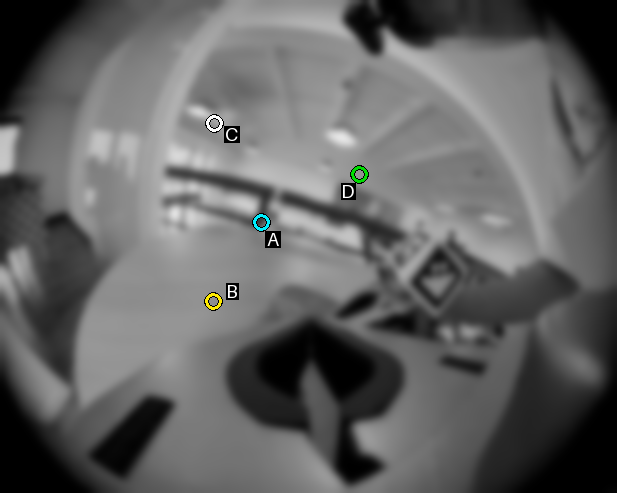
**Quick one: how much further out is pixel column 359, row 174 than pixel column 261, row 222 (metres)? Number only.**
4.64

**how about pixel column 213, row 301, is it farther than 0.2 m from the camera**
yes

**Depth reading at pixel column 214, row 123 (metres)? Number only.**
2.82

